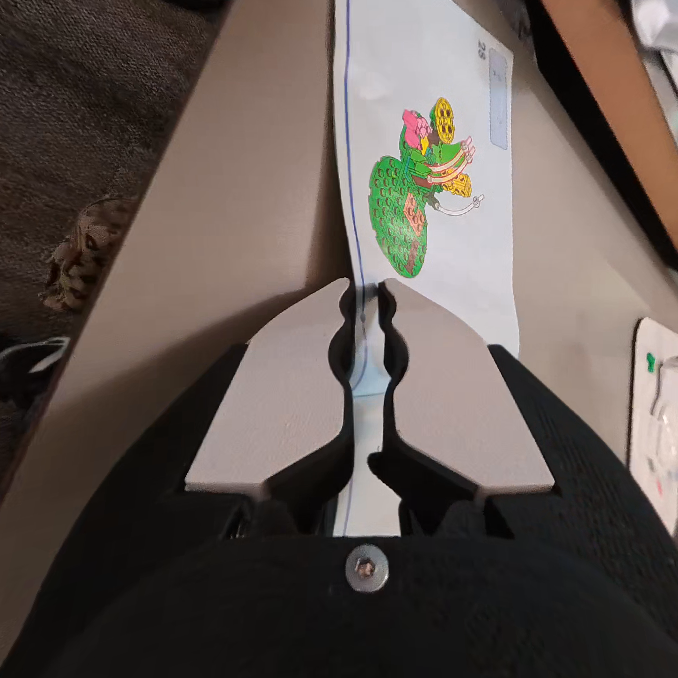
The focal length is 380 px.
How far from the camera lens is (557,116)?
0.240m

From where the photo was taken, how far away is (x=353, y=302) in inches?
5.07

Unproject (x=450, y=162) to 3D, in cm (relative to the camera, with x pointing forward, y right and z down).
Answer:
(17.8, 5.7, -9.0)

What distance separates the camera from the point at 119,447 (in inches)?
4.30

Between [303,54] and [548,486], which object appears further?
[303,54]

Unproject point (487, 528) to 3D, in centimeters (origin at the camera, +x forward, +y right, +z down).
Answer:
(6.2, 2.4, 3.0)

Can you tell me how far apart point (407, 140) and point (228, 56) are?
80mm

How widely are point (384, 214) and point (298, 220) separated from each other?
0.040 m

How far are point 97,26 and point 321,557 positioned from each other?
960 mm

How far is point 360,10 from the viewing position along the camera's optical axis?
142mm

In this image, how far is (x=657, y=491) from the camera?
0.368 m

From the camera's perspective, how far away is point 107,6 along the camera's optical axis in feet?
2.222

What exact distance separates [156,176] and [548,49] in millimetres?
270

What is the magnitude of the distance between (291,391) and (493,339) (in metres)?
0.156

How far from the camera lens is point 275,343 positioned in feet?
0.321

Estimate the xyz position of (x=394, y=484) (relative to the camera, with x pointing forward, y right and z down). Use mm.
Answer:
(78, 12, 28)

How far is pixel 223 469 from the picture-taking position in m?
0.071

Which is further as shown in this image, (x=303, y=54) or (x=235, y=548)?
(x=303, y=54)

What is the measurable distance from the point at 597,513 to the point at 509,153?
21.3 centimetres

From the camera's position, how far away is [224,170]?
0.118m
